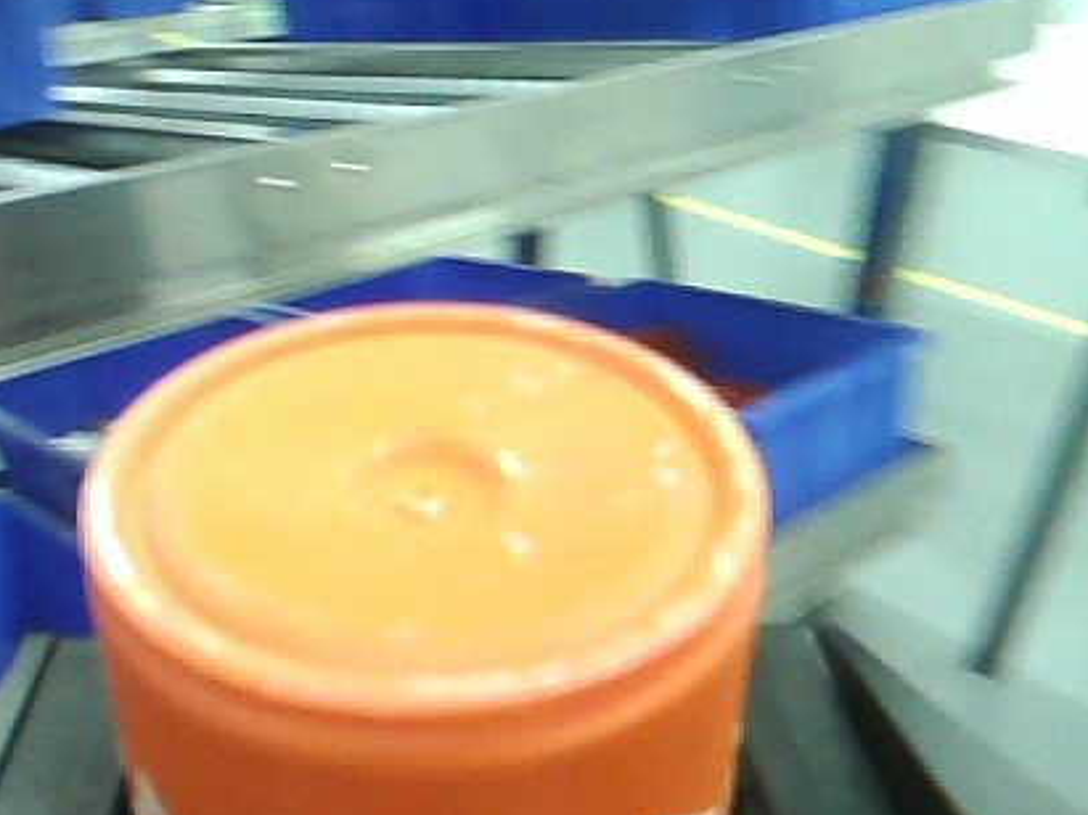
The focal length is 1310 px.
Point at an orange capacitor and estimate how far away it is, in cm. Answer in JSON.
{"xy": [430, 673], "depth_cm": 7.5}
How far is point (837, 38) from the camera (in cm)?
116.1
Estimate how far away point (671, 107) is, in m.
1.04
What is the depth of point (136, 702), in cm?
8.3
